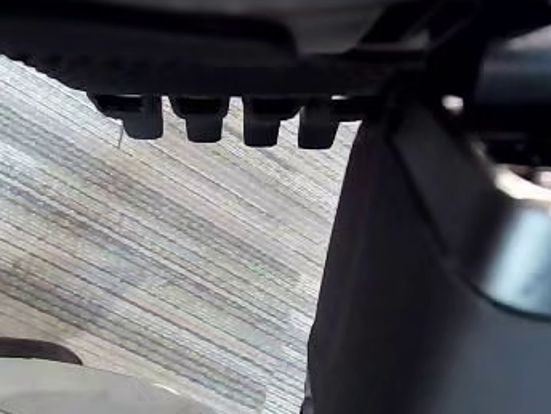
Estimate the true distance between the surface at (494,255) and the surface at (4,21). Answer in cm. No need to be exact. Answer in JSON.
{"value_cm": 6}
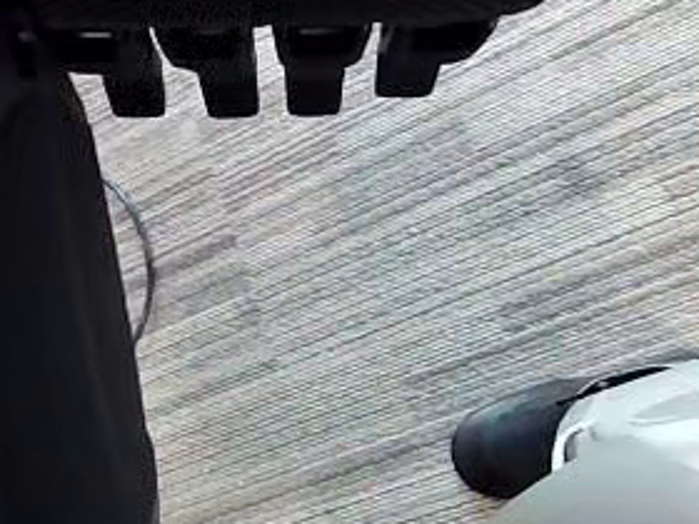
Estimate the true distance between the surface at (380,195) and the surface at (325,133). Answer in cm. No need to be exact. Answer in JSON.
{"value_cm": 8}
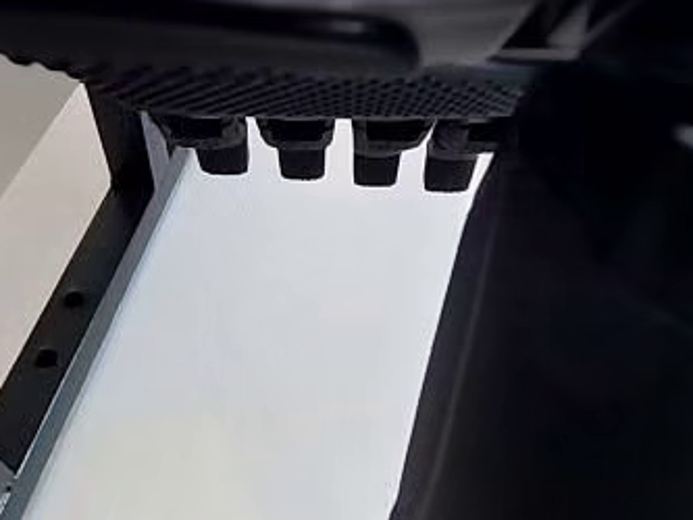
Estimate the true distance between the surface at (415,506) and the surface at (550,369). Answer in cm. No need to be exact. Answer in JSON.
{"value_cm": 2}
